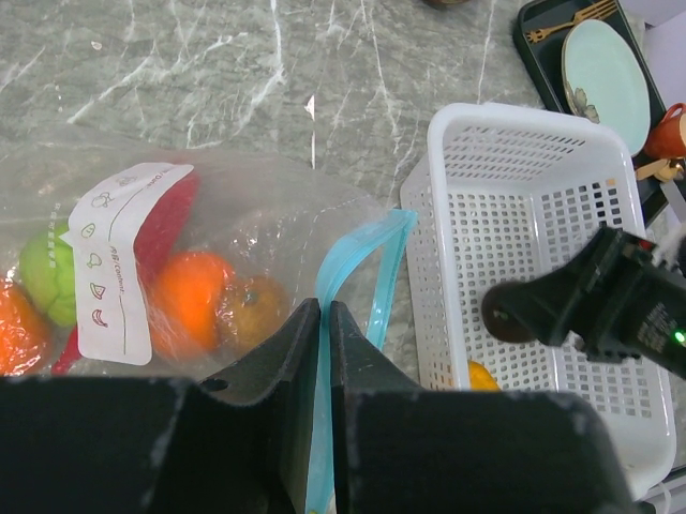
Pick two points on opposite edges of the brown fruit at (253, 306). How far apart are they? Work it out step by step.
Physical size ≈ 5.1 cm
Endpoints: (220, 331), (282, 286)
Size in the image = √((282 - 220)² + (331 - 286)²) = 77 px
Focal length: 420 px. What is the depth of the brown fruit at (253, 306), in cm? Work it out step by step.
Depth = focal length × physical size / size in the image = 420 × 5.1 / 77 = 27.8 cm
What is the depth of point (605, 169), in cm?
44.0
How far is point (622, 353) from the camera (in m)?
0.326
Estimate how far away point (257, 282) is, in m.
0.280
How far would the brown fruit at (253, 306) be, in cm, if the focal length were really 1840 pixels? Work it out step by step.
Depth = focal length × physical size / size in the image = 1840 × 5.1 / 77 = 121.9 cm
